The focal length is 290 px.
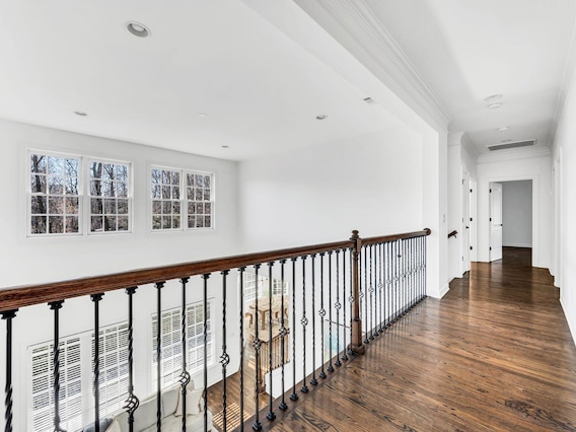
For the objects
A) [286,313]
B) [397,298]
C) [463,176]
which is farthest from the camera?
[286,313]

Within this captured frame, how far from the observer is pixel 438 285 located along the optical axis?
3965mm

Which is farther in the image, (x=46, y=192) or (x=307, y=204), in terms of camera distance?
(x=307, y=204)

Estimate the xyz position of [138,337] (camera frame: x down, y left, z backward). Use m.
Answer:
(2.20, 2.72, -5.24)

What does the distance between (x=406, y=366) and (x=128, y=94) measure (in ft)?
12.5

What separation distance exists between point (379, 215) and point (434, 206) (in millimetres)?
996

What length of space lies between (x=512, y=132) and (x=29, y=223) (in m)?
7.71

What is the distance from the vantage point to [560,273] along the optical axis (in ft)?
13.0

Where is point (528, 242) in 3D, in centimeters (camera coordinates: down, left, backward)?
(84, -749, -909)

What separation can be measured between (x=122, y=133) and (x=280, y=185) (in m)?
3.12

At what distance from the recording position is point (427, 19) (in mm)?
2066

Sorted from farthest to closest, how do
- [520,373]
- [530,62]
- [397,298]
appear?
[397,298] → [530,62] → [520,373]

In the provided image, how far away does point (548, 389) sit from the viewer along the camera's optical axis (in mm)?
1932

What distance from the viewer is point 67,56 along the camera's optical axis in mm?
2453

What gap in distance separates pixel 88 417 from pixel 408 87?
6.74m

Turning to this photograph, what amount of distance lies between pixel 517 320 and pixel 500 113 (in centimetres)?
265

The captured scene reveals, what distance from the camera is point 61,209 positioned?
15.2 ft

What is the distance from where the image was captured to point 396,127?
4635 millimetres

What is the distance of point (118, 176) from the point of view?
17.2 feet

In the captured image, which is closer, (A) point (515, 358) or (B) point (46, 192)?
(A) point (515, 358)

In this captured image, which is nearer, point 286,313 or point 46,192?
point 46,192

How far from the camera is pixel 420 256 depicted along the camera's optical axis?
3975 mm

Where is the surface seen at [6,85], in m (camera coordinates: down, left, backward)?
(-1.36, 2.94, -3.01)
